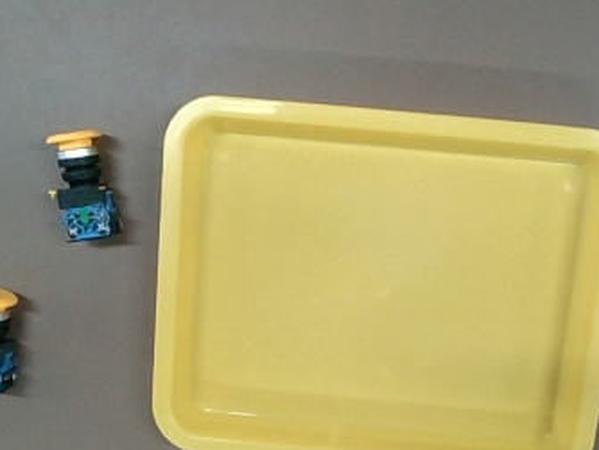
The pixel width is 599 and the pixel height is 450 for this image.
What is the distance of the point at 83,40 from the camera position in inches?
21.06

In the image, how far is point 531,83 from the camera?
1.667ft

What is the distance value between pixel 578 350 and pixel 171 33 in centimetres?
38.2

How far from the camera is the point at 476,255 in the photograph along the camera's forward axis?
52.0 cm

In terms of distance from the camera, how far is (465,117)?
514 mm

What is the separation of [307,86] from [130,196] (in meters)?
0.16

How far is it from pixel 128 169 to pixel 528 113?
30.0cm

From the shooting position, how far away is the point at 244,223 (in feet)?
1.75

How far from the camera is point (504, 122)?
49.3cm

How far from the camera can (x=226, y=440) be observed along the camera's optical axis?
522 mm

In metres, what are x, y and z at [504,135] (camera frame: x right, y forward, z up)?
(0.146, 0.493, 0.063)

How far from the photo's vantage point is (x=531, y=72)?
508 mm

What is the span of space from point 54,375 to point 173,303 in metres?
0.13

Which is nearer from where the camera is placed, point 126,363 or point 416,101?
point 416,101

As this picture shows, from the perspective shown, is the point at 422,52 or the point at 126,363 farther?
the point at 126,363

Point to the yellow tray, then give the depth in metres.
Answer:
(171, 276), 0.512 metres

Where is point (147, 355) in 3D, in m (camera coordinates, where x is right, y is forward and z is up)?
(-0.120, 0.548, -0.104)
